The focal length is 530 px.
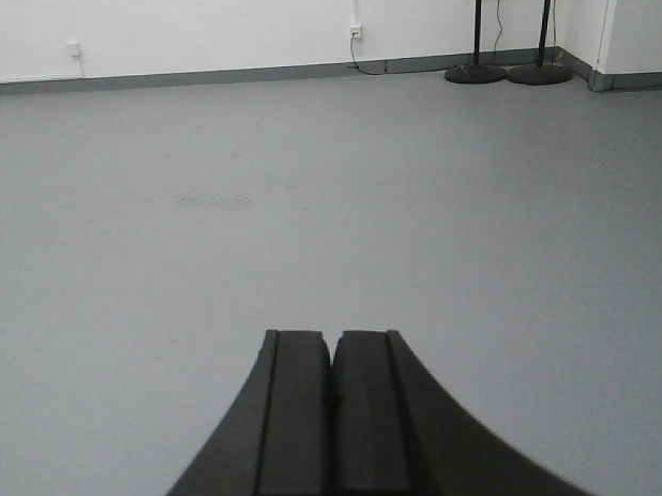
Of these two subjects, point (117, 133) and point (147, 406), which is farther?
point (117, 133)

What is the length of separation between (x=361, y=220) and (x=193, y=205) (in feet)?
2.380

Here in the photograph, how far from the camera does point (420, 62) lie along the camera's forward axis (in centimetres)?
370.8

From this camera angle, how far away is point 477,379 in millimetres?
1295

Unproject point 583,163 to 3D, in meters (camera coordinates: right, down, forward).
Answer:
(1.069, -0.360, 2.256)

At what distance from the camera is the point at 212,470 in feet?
0.320

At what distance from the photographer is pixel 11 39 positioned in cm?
383.6

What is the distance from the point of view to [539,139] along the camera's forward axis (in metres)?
2.508

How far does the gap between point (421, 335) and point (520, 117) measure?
1805 millimetres

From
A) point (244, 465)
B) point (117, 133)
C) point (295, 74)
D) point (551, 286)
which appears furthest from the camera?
point (295, 74)

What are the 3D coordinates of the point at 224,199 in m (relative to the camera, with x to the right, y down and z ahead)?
(-0.448, -0.204, 2.231)

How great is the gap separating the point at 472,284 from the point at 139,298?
3.382 feet

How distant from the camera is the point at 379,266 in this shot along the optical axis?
1.731 m

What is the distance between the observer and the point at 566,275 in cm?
160.9

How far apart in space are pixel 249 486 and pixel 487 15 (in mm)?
3830

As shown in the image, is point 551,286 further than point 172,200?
No

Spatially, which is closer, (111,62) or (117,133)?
(117,133)

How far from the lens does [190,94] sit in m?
3.676

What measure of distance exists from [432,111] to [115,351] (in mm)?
2160

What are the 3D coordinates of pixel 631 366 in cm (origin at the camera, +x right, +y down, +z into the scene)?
(71.7, 28.4, 129.3)

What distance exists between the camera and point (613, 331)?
4.588 ft

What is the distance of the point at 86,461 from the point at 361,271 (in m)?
0.906

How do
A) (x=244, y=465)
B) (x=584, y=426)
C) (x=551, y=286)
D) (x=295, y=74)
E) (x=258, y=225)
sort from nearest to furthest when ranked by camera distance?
(x=244, y=465) → (x=584, y=426) → (x=551, y=286) → (x=258, y=225) → (x=295, y=74)
